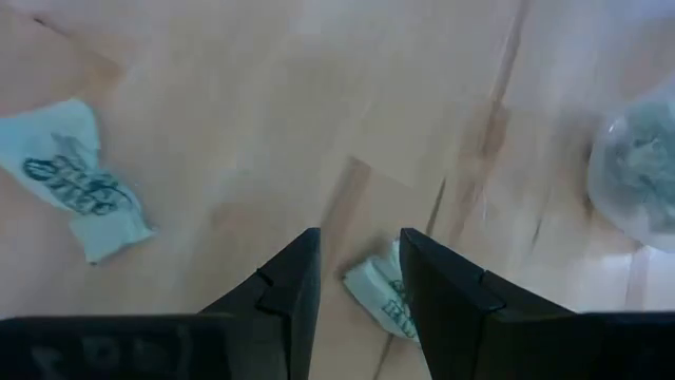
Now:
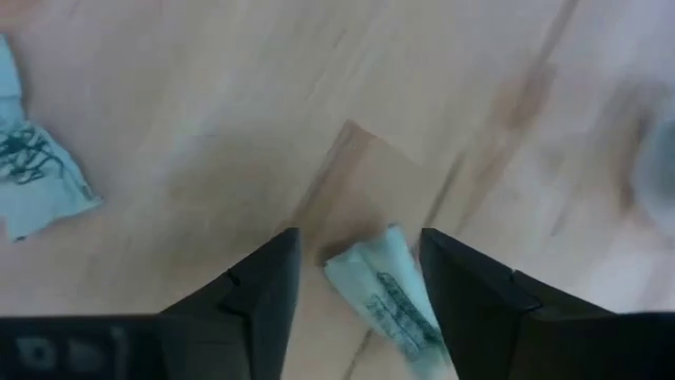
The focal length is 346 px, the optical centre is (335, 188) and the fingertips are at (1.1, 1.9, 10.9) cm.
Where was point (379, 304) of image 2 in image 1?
[396, 308]
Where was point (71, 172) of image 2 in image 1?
[136, 207]
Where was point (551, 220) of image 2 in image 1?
[527, 231]
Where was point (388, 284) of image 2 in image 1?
[400, 290]
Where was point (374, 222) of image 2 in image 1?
[382, 238]
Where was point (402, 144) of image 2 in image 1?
[396, 173]
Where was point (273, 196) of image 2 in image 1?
[295, 222]
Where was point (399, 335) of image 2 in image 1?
[416, 335]
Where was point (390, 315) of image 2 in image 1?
[407, 317]
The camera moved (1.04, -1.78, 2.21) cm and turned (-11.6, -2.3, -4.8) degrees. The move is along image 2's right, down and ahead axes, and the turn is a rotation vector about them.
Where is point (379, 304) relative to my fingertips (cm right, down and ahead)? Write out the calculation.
In image 1: (396, 308)
Lens distortion: small
Without the rotation = (396, 308) rotated by (11.6, 2.3, 4.8) degrees = (400, 239)
Disparity in y = 239 - 304 = -65 px
Pixels from centre = 239 - 188 = 51 px
Depth = (focal length · move down - pixels from centre · move ahead) / disparity = (346 · (-1.78) - 51 · 2.21) / (-65) = (-615.88 - 112.71) / (-65) = -728.59 / (-65) = 11.2 cm
Right of the camera = (x - centre x) · depth / focal length = (379 - 335) · 11.2 / 346 = 1.4 cm
Down from the camera = (y - centre y) · depth / focal length = (304 - 188) · 11.2 / 346 = 3.8 cm
From the fingertips = (right, down, depth) - fingertips = (1.4, 3.8, 11.2) - (1.1, 1.9, 10.9) = (0.3, 1.9, 0.3) cm
Would closing now pinch that exact spot? no
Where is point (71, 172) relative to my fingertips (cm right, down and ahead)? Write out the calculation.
In image 1: (136, 207)
Lens distortion: small
Without the rotation = (136, 207) rotated by (11.6, 2.3, 4.8) degrees = (153, 121)
Disparity in x = 153 - 71 = 82 px
Pixels from centre = 153 - 335 = -182 px
Depth = (focal length · move right - pixels from centre · move ahead) / disparity = (346 · 1.04 - (-182) · 2.21) / 82 = (359.84 - (-402.22)) / 82 = 762.06 / 82 = 9.3 cm
Right of the camera = (x - centre x) · depth / focal length = (71 - 335) · 9.3 / 346 = -7.1 cm
Down from the camera = (y - centre y) · depth / focal length = (172 - 188) · 9.3 / 346 = -0.4 cm
From the fingertips = (right, down, depth) - fingertips = (-7.1, -0.4, 9.3) - (1.1, 1.9, 10.9) = (-8.2, -2.3, -1.6) cm
Would closing now pinch that exact spot? no
